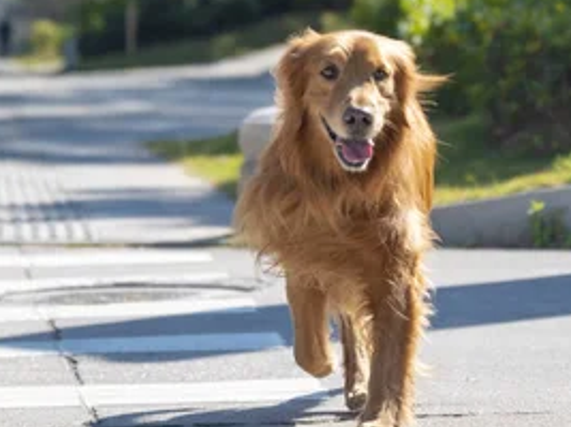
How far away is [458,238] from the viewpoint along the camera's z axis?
14286 mm

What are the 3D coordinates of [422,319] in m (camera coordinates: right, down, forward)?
(0.49, 0.38, 7.61)

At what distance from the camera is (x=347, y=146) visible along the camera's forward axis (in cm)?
729

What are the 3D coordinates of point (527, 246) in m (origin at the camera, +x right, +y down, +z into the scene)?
(1.61, 0.22, 14.10)

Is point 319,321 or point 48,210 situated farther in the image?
point 48,210

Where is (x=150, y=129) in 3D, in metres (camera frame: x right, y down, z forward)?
(-1.80, -1.13, 28.43)

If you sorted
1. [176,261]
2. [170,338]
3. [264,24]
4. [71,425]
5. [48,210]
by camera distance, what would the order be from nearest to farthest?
[71,425] → [170,338] → [176,261] → [48,210] → [264,24]

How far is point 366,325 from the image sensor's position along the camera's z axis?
765cm

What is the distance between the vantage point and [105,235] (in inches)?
578

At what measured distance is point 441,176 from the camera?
16816mm

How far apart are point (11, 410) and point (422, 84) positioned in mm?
2029

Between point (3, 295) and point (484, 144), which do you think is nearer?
point (3, 295)

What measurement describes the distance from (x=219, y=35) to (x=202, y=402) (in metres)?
53.7

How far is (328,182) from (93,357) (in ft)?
7.58

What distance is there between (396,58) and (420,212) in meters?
0.67

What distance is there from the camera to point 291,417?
8.03 metres

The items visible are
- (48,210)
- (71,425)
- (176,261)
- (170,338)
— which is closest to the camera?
(71,425)

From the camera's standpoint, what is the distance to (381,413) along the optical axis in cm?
736

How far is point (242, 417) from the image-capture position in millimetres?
8007

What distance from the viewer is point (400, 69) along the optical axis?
292 inches

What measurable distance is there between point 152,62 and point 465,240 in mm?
44169

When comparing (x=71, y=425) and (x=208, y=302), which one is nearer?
(x=71, y=425)

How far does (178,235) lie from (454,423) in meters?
7.02
